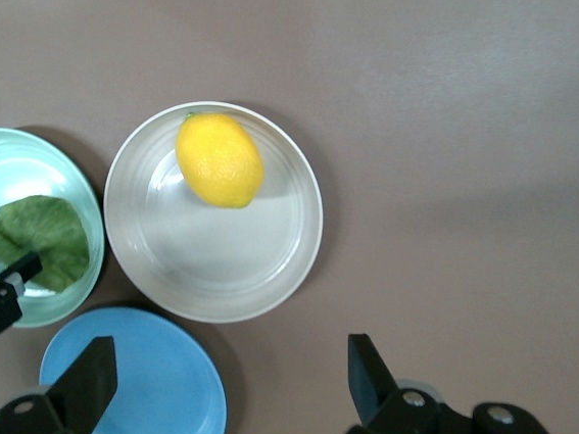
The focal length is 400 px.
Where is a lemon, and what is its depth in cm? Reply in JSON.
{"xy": [221, 158], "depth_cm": 30.2}
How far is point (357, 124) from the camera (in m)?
0.339
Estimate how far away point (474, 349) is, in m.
0.353
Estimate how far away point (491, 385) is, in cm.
35.6
